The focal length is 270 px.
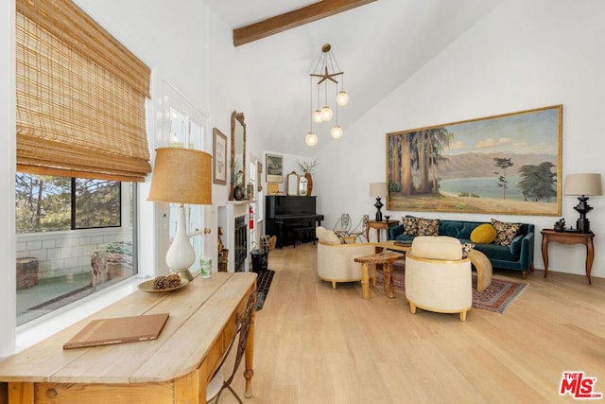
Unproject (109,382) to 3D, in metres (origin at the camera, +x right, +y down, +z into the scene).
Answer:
(-0.52, 0.48, 0.73)

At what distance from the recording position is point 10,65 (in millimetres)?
884

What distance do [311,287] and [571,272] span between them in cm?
404

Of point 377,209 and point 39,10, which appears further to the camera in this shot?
point 377,209

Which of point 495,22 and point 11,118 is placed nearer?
point 11,118

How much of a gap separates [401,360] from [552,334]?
5.01 ft

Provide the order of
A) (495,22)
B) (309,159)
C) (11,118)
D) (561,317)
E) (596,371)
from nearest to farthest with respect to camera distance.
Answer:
(11,118)
(596,371)
(561,317)
(495,22)
(309,159)

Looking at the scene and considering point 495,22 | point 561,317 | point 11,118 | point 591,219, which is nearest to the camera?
point 11,118

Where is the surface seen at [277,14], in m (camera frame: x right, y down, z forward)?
(-0.31, -2.28, 3.33)

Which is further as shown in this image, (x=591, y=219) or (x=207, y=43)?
(x=591, y=219)

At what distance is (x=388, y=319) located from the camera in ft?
9.17

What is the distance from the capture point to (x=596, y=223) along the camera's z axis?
13.1 ft

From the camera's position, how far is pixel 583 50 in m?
4.08

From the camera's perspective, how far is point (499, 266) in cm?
420

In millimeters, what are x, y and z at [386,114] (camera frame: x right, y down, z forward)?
(1920, -2018, 6266)

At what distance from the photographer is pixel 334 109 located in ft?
19.9

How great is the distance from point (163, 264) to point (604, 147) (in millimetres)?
5836

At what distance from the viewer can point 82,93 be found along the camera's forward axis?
1.24 metres

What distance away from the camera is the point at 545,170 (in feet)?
14.4

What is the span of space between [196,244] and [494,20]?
6.11 m

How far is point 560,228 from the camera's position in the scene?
158 inches

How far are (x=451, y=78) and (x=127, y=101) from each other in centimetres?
576

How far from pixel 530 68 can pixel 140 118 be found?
5.76 m
